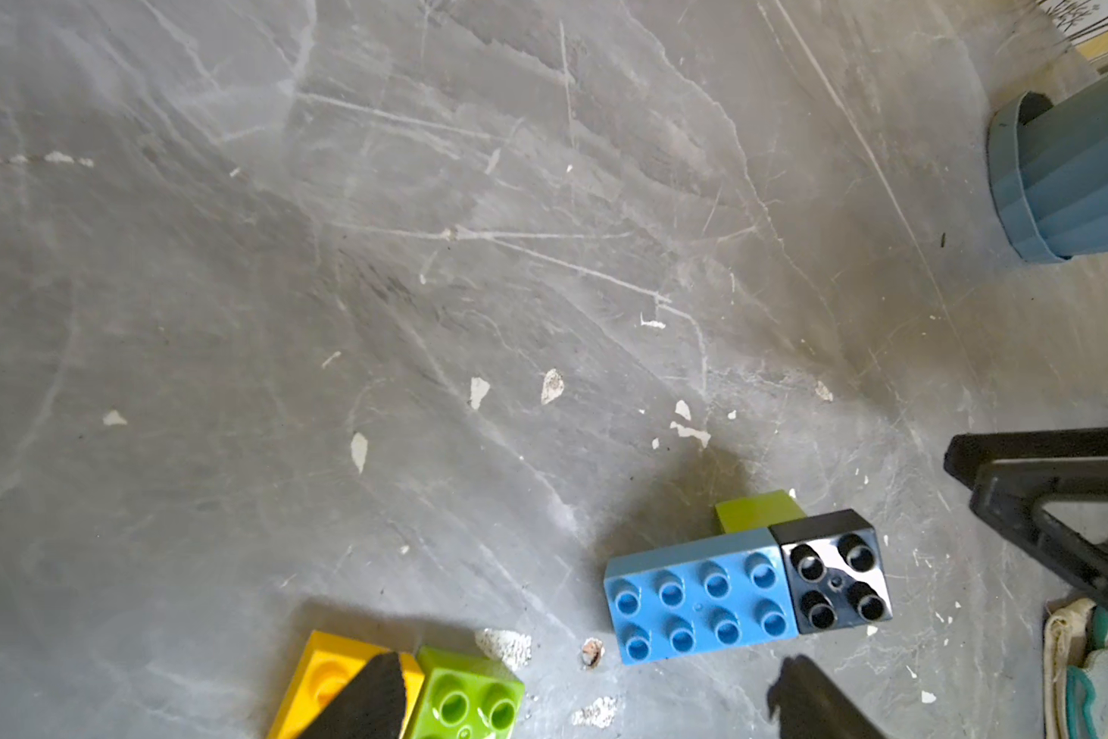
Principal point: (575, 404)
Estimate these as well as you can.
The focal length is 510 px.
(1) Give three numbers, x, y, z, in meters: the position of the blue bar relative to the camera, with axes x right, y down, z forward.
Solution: (0.041, 0.068, 0.179)
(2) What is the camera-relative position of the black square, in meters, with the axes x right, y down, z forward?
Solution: (0.088, 0.060, 0.177)
